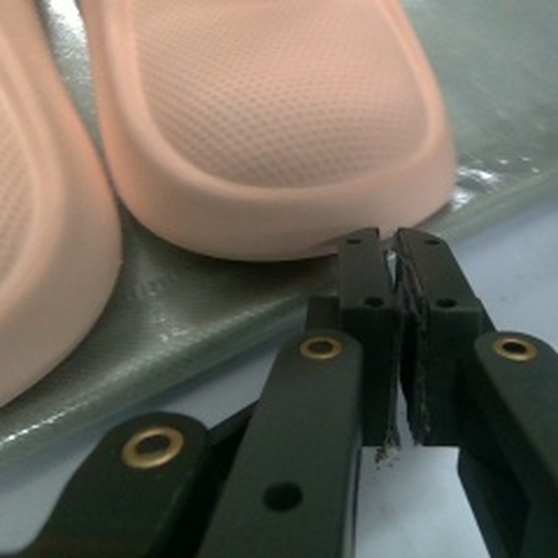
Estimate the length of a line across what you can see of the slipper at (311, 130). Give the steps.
Real span ≈ 8.1 cm
Edges: (103, 130), (447, 130)
Apparent span = 447 - 103 = 344 px
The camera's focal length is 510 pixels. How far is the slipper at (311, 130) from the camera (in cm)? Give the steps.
Depth = focal length * real span / apparent span = 510 * 8.1 / 344 = 12.0 cm
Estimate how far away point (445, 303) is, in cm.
8.2
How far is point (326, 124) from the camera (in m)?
0.113
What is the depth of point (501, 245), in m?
0.144
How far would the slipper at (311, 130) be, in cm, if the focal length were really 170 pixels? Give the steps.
Depth = focal length * real span / apparent span = 170 * 8.1 / 344 = 4.0 cm
